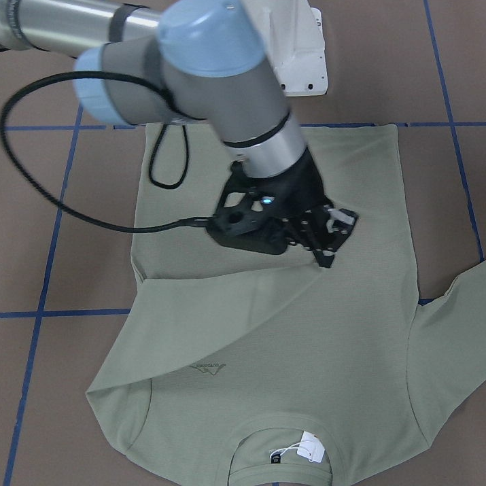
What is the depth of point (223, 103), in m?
0.39
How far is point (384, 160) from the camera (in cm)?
97.2
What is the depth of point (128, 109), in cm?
42.8
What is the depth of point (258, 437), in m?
0.74
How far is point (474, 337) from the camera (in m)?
0.82
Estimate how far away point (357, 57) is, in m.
1.09
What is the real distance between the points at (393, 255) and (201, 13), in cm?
61.8
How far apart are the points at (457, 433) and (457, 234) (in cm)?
36.3
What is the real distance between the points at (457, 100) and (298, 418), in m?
0.76
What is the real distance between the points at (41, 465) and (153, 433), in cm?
17.3
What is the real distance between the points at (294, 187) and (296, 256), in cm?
42.0
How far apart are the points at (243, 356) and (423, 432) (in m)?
0.32
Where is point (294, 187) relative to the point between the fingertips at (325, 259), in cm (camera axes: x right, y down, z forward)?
-3.8, -7.5, -14.2
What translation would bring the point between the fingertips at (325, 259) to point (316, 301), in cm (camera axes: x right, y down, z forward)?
-0.6, 8.1, 23.4
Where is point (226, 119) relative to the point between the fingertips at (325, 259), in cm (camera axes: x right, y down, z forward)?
-9.5, -12.5, -20.5
